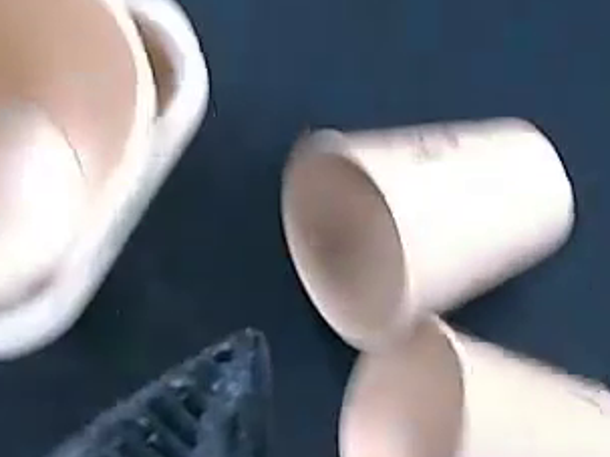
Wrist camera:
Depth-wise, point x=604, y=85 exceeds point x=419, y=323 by 9.9 centimetres.
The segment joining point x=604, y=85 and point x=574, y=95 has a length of 1.8 centimetres.
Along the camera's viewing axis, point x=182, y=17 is 35.9 centimetres out.
